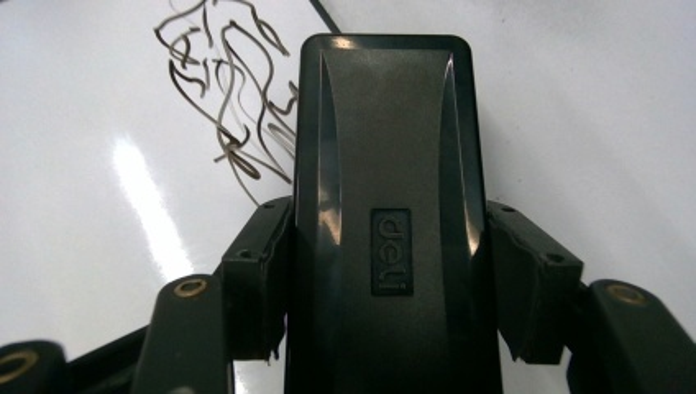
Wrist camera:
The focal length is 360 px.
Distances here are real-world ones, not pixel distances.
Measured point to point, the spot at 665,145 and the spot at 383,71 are 12.6 centimeters apart.
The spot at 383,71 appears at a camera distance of 8.4 centimeters.
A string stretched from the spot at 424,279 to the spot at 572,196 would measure 9.0 centimeters.
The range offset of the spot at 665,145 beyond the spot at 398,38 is 5.0 centimeters.
